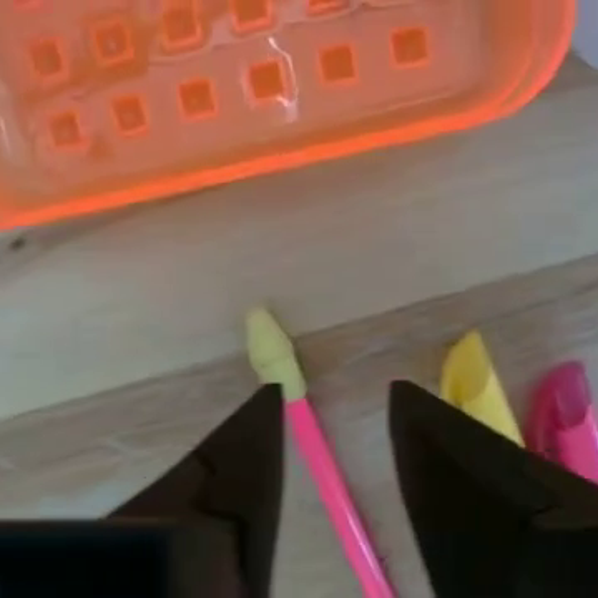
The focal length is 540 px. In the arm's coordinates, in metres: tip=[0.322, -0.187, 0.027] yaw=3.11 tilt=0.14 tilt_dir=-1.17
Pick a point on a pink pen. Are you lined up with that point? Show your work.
Pink pen: pixel (565, 431)
Spot straight below the gripper: (330, 348)
Gap right in the picture: about 0.059 m
Gap up in the picture: about -0.017 m
Picture right, in the arm's axes = (cos(yaw), sin(yaw)) = (cos(3.11), sin(3.11)) = (-1.000, 0.032)
Picture up, in the arm's axes = (-sin(yaw), cos(yaw)) = (-0.032, -1.000)
Move = gap right * picture right + gap up * picture up = 0.059 * (-1.000, 0.032) + (-0.017) * (-0.032, -1.000) = (-0.058, 0.019) m
New position = tip + move = (0.322, -0.187) + (-0.058, 0.019) = (0.264, -0.168) m
Distance to move = sqrt((-0.058)^2 + 0.019^2) = 0.061 m
Lined up (within 0.02 m)? 0.061 >= 0.02, so no
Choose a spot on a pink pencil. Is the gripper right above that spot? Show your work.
Pink pencil: pixel (269, 346)
Spot straight below the gripper: (330, 348)
Gap right in the picture: about -0.016 m
Gap up in the picture: about 0.001 m
Picture right, in the arm's axes = (cos(yaw), sin(yaw)) = (cos(3.11), sin(3.11)) = (-1.000, 0.032)
Picture up, in the arm's axes = (-sin(yaw), cos(yaw)) = (-0.032, -1.000)
Move = gap right * picture right + gap up * picture up = -0.016 * (-1.000, 0.032) + 0.001 * (-0.032, -1.000) = (0.016, -0.002) m
New position = tip + move = (0.322, -0.187) + (0.016, -0.002) = (0.338, -0.189) m
Distance to move = sqrt(0.016^2 + (-0.002)^2) = 0.016 m
Lined up (within 0.02 m)? 0.016 < 0.02, so yes
